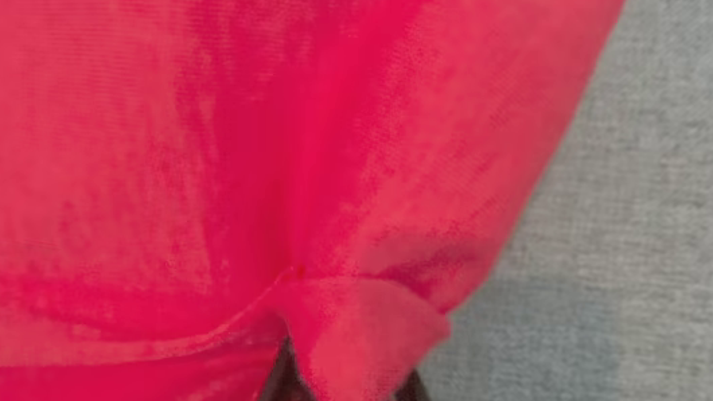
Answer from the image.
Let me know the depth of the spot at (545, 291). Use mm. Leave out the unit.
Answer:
122
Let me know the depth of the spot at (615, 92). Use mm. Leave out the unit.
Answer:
128
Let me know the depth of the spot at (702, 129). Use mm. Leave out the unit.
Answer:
124
